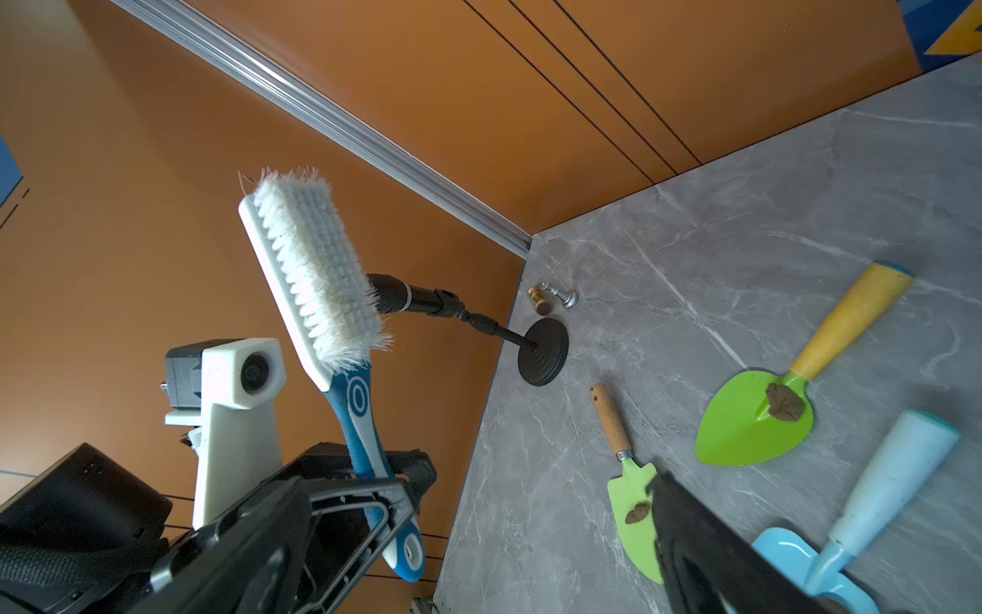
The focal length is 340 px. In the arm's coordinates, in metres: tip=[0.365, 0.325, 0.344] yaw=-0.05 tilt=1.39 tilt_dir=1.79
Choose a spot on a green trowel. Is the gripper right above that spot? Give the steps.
Green trowel: pixel (629, 487)
Going straight down, the gripper lands at: (887, 604)
Offset right in the picture: about -0.160 m
Offset up in the picture: about 0.106 m
Picture right, in the arm's axes = (cos(yaw), sin(yaw)) = (cos(-0.05), sin(-0.05)) = (0.999, -0.050)
Picture up, in the arm's axes = (-sin(yaw), cos(yaw)) = (0.050, 0.999)
Move = offset right * picture right + offset up * picture up = -0.160 * (0.999, -0.050) + 0.106 * (0.050, 0.999) = (-0.155, 0.114) m
Goal = tip + move = (0.365, 0.325) + (-0.155, 0.114) = (0.210, 0.439) m
Length of the move = sqrt((-0.155)^2 + 0.114^2) = 0.192 m
Lined up (within 0.02 m)? 0.192 >= 0.02, so no
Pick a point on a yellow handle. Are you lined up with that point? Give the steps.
Yellow handle: pixel (885, 282)
Going straight down, the gripper lands at: (887, 604)
Offset right in the picture: about 0.117 m
Offset up in the picture: about 0.164 m
Picture right, in the arm's axes = (cos(yaw), sin(yaw)) = (cos(-0.05), sin(-0.05)) = (0.999, -0.050)
Picture up, in the arm's axes = (-sin(yaw), cos(yaw)) = (0.050, 0.999)
Move = offset right * picture right + offset up * picture up = 0.117 * (0.999, -0.050) + 0.164 * (0.050, 0.999) = (0.125, 0.158) m
Goal = tip + move = (0.365, 0.325) + (0.125, 0.158) = (0.490, 0.483) m
Length of the move = sqrt(0.125^2 + 0.158^2) = 0.201 m
Lined up (within 0.02 m)? 0.201 >= 0.02, so no
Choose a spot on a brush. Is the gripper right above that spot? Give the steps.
Brush: pixel (322, 288)
Going straight down, the gripper lands at: (887, 604)
Offset right in the picture: about -0.042 m
Offset up in the picture: about 0.078 m
Picture right, in the arm's axes = (cos(yaw), sin(yaw)) = (cos(-0.05), sin(-0.05)) = (0.999, -0.050)
Picture up, in the arm's axes = (-sin(yaw), cos(yaw)) = (0.050, 0.999)
Move = offset right * picture right + offset up * picture up = -0.042 * (0.999, -0.050) + 0.078 * (0.050, 0.999) = (-0.038, 0.080) m
Goal = tip + move = (0.365, 0.325) + (-0.038, 0.080) = (0.327, 0.405) m
Length of the move = sqrt((-0.038)^2 + 0.080^2) = 0.089 m
Lined up (within 0.02 m)? 0.089 >= 0.02, so no
